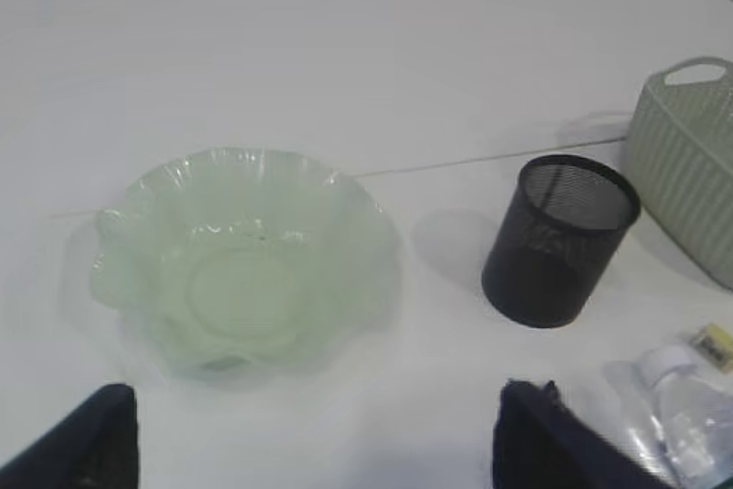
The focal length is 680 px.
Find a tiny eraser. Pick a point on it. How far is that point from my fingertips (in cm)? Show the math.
Where the fingertips would meet: pixel (317, 431), depth ≈ 12.0 cm
Tiny eraser: pixel (719, 345), depth ≈ 50.1 cm
Ahead = object depth - fingertip depth = 50.1 - 12.0 = 38.1 cm
Right of the fingertips ≈ 29.8 cm
Down from the fingertips ≈ 3.7 cm
Straight-line distance = √(ahead² + right² + down²) = √(38.1² + 29.8² + 3.7²) = 48.5 cm
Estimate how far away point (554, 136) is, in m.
0.70
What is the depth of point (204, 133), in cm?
66.2
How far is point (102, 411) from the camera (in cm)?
10.5
